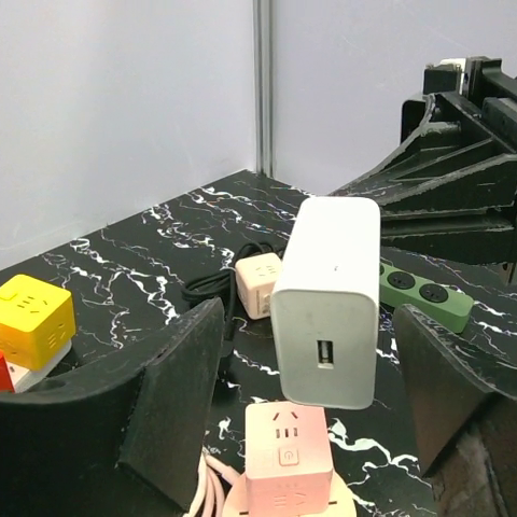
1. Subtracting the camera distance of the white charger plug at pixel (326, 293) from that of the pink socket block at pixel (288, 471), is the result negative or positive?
Positive
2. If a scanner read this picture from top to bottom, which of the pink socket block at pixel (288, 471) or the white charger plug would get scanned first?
The white charger plug
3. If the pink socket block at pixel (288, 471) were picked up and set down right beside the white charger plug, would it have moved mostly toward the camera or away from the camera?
Toward the camera
